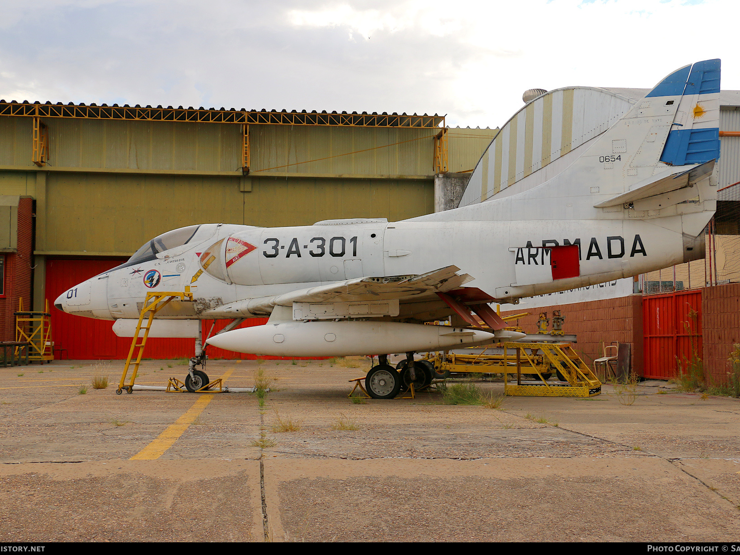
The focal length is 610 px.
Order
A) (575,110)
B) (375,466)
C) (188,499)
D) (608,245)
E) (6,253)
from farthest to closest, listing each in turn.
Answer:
1. (6,253)
2. (575,110)
3. (608,245)
4. (375,466)
5. (188,499)

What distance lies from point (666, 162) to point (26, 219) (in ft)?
84.3

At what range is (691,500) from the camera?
3802 millimetres

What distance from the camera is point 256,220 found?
28.0 m

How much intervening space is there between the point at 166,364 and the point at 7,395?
1376 cm

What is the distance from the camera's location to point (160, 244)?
41.6ft

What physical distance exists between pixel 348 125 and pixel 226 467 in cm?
2519

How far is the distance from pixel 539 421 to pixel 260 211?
73.7ft

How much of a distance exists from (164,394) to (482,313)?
624 centimetres

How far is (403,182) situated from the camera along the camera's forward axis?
94.3 feet

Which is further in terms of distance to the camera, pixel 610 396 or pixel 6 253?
pixel 6 253

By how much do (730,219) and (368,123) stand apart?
18.0 m

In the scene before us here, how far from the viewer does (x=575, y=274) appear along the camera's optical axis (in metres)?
10.5

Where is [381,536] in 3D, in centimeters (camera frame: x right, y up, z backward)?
(6, -138, -322)

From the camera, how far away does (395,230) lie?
36.9 feet

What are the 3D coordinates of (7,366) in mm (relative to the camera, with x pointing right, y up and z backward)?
(-14367, -3516, -24335)

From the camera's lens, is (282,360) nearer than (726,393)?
No

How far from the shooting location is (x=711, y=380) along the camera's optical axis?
1216 centimetres

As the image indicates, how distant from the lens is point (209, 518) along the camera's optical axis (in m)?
3.47

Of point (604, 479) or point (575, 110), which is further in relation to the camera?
point (575, 110)

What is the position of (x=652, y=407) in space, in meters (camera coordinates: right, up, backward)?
(4.40, -2.02, -9.32)

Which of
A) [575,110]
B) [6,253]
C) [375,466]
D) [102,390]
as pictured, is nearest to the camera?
[375,466]

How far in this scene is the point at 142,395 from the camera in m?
11.5
